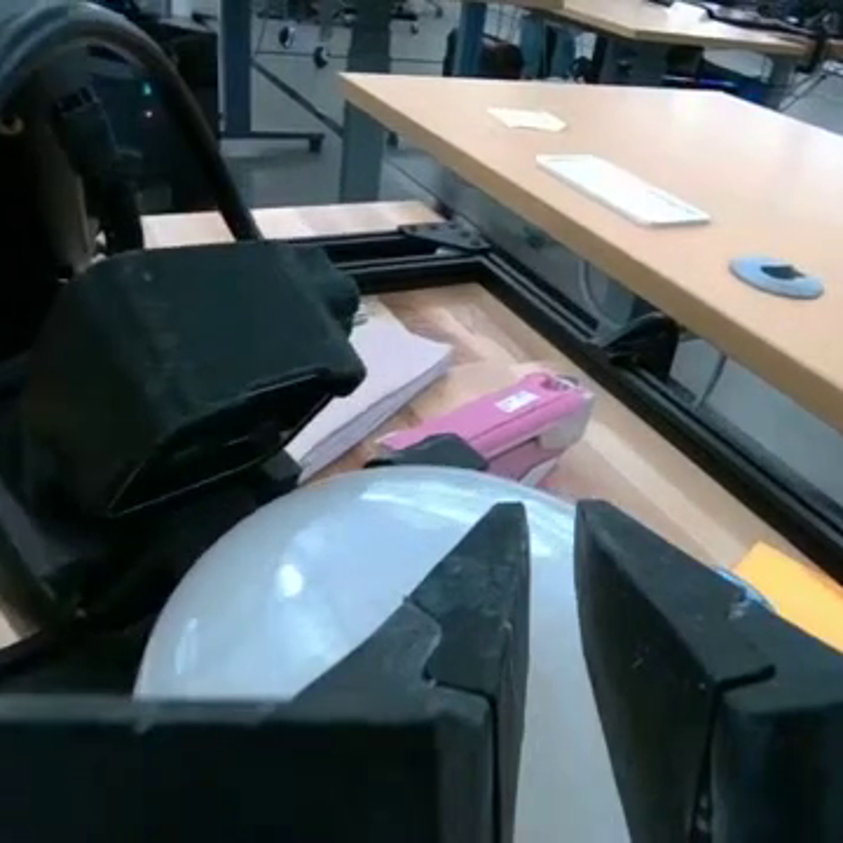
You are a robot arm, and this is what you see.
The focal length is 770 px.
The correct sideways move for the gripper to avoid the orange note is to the left.
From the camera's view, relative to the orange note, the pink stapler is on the left.
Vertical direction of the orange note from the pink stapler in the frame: down
